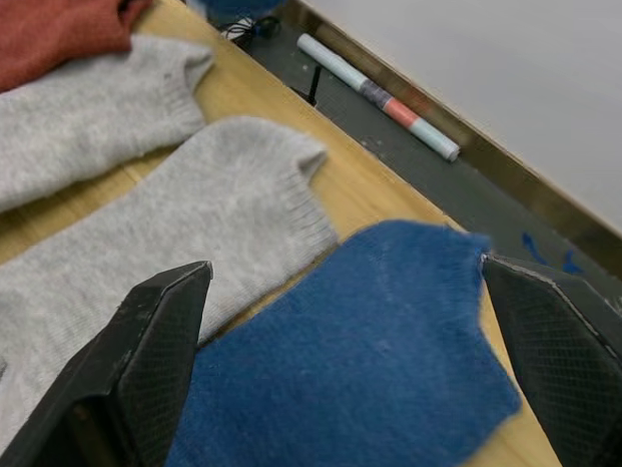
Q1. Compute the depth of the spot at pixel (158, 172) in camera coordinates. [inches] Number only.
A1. 7.4

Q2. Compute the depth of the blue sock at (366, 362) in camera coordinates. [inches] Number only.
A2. 6.3

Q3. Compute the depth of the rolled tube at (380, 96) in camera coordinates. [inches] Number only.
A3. 41.4

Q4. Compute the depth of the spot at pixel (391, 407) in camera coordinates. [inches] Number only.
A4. 6.0

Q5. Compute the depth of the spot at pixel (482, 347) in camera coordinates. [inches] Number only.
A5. 6.6

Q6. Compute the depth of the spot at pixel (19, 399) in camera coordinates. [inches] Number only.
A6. 5.3

